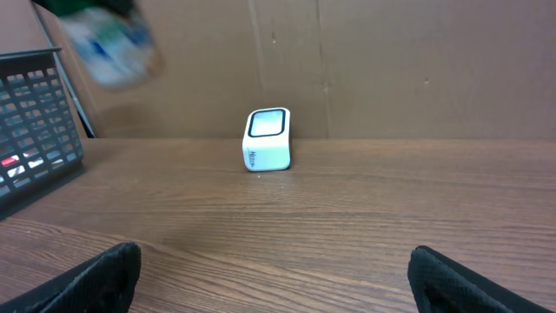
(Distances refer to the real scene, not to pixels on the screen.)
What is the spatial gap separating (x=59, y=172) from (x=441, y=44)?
32.07 inches

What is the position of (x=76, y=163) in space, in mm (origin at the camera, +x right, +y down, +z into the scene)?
(-470, 20, 657)

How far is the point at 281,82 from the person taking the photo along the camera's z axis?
2.073 ft

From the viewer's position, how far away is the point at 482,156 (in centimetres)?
48.0

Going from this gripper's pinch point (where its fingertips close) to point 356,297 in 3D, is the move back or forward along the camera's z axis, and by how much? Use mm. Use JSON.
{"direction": "forward", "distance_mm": 184}

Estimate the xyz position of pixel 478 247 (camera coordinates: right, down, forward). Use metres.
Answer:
(0.225, 0.102, 0.310)

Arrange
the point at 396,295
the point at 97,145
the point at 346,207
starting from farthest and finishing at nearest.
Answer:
the point at 97,145 → the point at 346,207 → the point at 396,295

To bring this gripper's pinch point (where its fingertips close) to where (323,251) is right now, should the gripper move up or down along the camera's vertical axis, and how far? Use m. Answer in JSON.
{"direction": "down", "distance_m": 0.082}

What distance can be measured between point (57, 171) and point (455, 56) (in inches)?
32.71

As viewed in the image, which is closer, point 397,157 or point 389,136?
point 397,157

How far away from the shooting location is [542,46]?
17.40 inches

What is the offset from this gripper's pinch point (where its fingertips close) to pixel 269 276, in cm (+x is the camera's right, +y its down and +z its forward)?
(-0.6, 10.2, 22.4)

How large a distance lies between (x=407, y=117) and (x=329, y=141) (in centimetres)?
16.6

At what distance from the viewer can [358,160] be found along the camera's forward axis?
20.90 inches

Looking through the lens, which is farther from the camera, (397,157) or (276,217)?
(397,157)

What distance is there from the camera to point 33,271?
0.385 meters

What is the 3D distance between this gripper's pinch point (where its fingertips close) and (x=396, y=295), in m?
0.239

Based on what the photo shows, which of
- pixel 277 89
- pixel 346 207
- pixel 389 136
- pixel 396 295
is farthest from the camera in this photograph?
pixel 277 89

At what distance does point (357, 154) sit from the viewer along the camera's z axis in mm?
554

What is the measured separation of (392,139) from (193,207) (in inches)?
16.52

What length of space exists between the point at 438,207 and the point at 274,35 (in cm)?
44.3

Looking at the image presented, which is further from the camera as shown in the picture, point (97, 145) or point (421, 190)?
point (97, 145)

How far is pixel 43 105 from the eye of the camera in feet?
1.875

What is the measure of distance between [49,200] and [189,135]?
35.7 centimetres

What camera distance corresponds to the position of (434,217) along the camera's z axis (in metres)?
0.363

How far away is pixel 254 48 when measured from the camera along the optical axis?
619 mm

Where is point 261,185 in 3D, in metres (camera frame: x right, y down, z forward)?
(-0.026, 0.054, 0.504)
